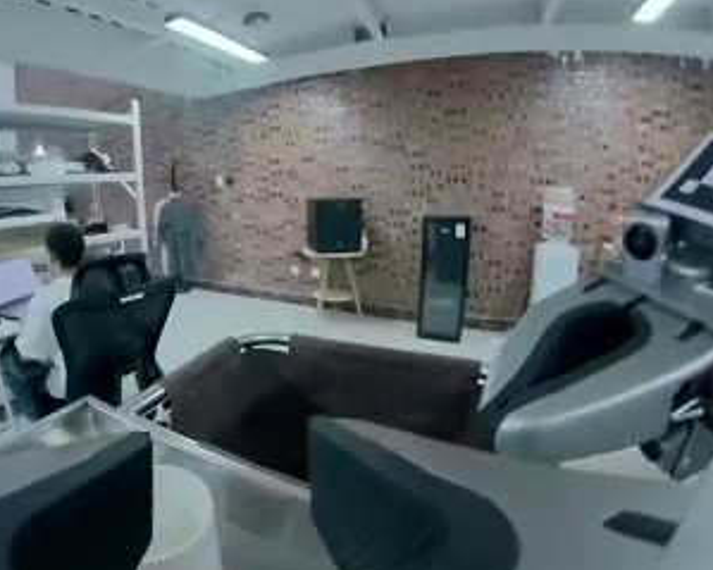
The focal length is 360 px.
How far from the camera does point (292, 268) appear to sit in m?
3.98

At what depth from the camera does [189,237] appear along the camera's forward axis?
398.4 centimetres

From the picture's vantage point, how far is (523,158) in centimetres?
312.7

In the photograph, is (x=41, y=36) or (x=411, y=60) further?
(x=411, y=60)

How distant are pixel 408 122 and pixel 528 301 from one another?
6.377 ft

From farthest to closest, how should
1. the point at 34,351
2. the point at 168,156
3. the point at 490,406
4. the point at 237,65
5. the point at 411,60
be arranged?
the point at 168,156 > the point at 237,65 > the point at 411,60 > the point at 34,351 > the point at 490,406

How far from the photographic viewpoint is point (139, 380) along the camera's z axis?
134.1 centimetres

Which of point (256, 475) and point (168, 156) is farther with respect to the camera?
point (168, 156)

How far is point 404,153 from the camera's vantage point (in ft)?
11.06

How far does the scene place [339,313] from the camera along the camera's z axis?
12.576ft

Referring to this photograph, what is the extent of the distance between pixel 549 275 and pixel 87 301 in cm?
317.3

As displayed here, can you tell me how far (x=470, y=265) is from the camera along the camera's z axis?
11.390 feet

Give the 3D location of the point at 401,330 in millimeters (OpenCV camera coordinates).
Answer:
(426, 420, 3491)

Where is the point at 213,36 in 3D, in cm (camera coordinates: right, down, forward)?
(-92.6, -184.1, 213.4)

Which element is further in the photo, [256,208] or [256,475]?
[256,208]

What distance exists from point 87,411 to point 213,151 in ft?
13.80

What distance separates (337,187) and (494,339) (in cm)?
205.2

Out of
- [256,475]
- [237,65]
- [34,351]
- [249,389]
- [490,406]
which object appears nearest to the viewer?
[490,406]

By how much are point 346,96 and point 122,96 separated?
3344 mm

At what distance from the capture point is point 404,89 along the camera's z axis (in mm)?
3212

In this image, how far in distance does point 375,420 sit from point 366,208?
318.4cm

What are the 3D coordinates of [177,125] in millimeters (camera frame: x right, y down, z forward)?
(-2158, -2063, 3873)

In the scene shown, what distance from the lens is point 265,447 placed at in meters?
0.61
